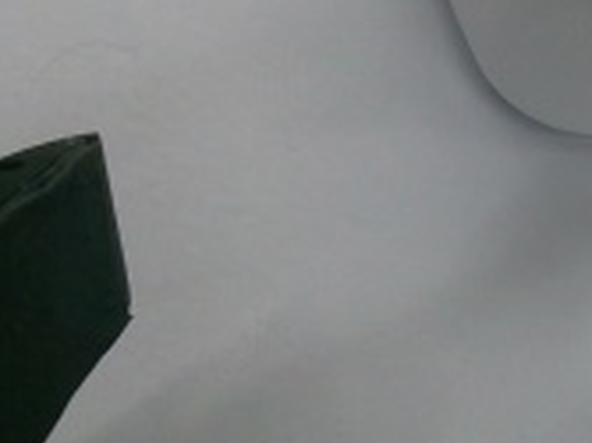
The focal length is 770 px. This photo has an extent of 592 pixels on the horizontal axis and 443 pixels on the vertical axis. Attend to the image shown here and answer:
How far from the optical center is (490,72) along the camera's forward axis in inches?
6.37

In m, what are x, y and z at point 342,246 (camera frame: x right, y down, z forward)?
(0.009, 0.005, 0.146)

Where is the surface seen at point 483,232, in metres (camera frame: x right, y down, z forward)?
(0.037, 0.002, 0.149)

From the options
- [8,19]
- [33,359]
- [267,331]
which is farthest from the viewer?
[8,19]

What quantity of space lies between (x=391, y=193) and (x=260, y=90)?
35 millimetres

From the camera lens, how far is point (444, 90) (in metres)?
0.167

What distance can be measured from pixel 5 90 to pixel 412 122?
0.080 metres

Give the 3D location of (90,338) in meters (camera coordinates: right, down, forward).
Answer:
(-0.022, 0.013, 0.092)

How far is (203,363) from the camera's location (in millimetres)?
132

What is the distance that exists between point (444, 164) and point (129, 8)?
0.075 m

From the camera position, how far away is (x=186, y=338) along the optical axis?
135 millimetres

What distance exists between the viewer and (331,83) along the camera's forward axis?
0.542 feet

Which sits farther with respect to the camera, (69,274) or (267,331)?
(267,331)

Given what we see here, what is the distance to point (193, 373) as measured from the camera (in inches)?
5.17

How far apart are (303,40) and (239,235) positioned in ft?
0.167

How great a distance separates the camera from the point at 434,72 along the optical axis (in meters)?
0.169

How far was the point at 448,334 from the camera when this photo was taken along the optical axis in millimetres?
138

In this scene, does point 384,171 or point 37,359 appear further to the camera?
point 384,171

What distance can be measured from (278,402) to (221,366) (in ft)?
0.036

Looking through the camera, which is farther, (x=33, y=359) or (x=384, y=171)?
(x=384, y=171)

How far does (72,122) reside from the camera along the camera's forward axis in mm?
155

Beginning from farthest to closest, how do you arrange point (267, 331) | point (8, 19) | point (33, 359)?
point (8, 19), point (267, 331), point (33, 359)

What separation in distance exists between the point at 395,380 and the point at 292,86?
0.066 m
